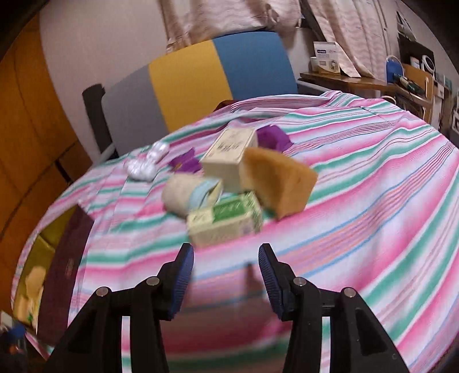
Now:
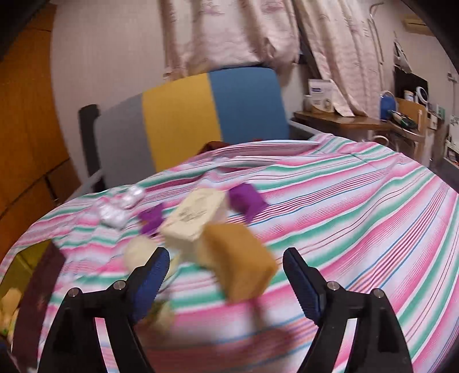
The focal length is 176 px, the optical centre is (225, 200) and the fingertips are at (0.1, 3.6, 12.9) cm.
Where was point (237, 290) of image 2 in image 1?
[286, 199]
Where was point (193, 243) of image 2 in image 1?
[237, 166]
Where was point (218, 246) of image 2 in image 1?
[262, 163]
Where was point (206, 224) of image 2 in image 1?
[246, 149]
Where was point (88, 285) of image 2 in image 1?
[124, 232]
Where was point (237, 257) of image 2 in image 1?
[283, 165]
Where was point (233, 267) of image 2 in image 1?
[280, 175]
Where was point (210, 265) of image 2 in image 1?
[252, 187]
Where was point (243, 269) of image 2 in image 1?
[290, 174]
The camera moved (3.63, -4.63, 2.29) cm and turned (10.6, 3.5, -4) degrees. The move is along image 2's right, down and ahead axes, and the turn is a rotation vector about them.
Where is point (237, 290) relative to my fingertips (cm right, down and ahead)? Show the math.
Match in image 1: (286, 199)
Lens distortion: too large to triangulate
Depth ≈ 14.4 cm
Right of the camera ≈ 1.2 cm
Down from the camera ≈ 8.1 cm
From the fingertips = (right, down, depth) - fingertips = (1.2, 8.1, 14.4) - (0.1, 3.6, 12.9) = (1.1, 4.5, 1.5) cm
Is that point where the fingertips would close? no
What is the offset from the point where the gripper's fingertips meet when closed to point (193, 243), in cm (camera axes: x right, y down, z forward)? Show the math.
Match in image 1: (237, 166)
Lens distortion: small
Corrected for the turn = (237, 166) rotated by (-10.6, -3.5, 4) degrees = (227, 200)
Disparity in y = 200 - 243 = -43 px
Pixels from centre = 200 - 200 = 0 px
Depth = (focal length × move down - pixels from centre × move ahead) / disparity = (176 × (-4.63) - 0 × 2.29) / (-43) = (-814.88 - 0) / (-43) = -814.88 / (-43) = 19.0 cm
Right of the camera ≈ -3.5 cm
Down from the camera ≈ 4.8 cm
From the fingertips = (right, down, depth) - fingertips = (-3.5, 4.8, 19.0) - (0.1, 3.6, 12.9) = (-3.6, 1.2, 6.1) cm
Is that point where the fingertips would close? no
